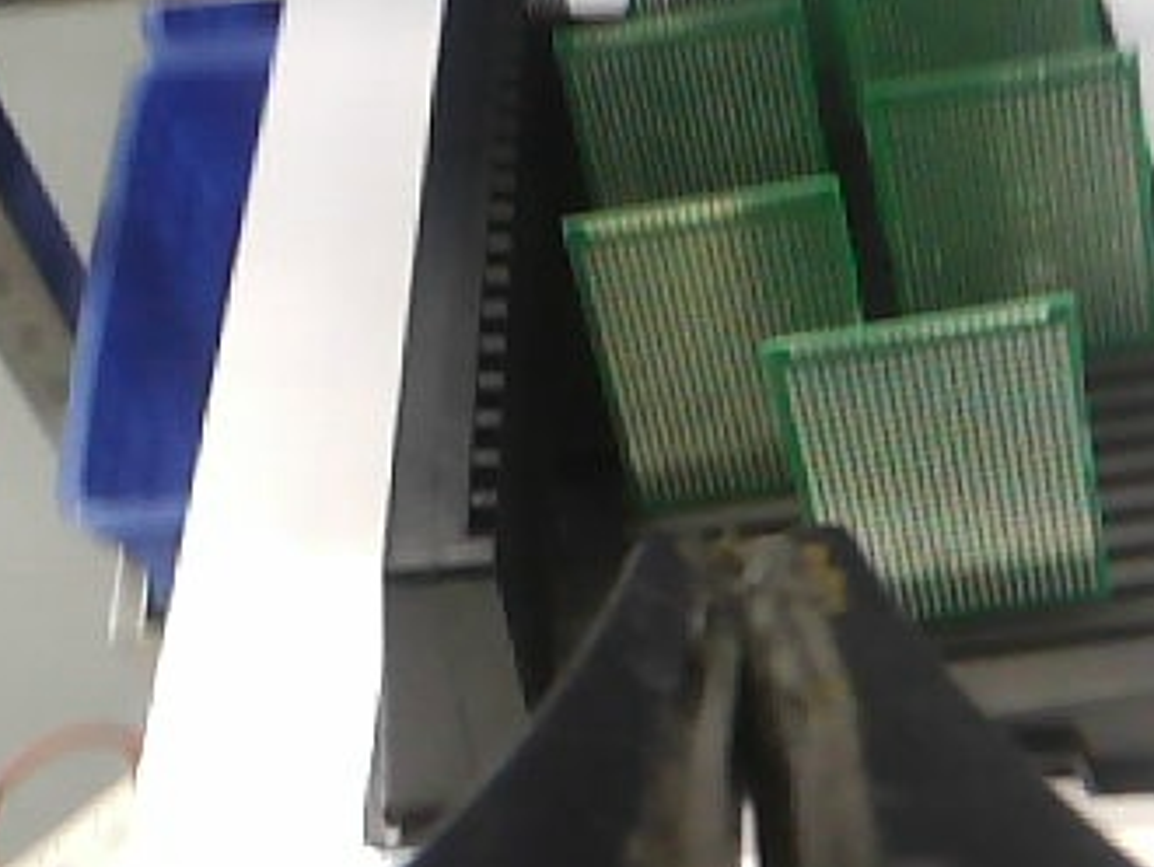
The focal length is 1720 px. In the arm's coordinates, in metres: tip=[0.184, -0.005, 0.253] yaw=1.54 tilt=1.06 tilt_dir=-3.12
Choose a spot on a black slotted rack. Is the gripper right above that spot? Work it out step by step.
Black slotted rack: pixel (473, 547)
Where the gripper would land: below the image
Offset right in the image ~ -0.051 m
Offset up in the image ~ 0.102 m
Image right, in the arm's axes = (cos(yaw), sin(yaw)) = (cos(1.54), sin(1.54)) = (0.031, 1.000)
Image up, in the arm's axes = (-sin(yaw), cos(yaw)) = (-1.000, 0.031)
Move = offset right * image right + offset up * image up = -0.051 * (0.031, 1.000) + 0.102 * (-1.000, 0.031) = (-0.104, -0.048) m
Goal = tip + move = (0.184, -0.005) + (-0.104, -0.048) = (0.080, -0.053) m
Distance to move = sqrt((-0.104)**2 + (-0.048)**2) = 0.115 m
Lined up (within 0.02 m)? 0.115 >= 0.02, so no
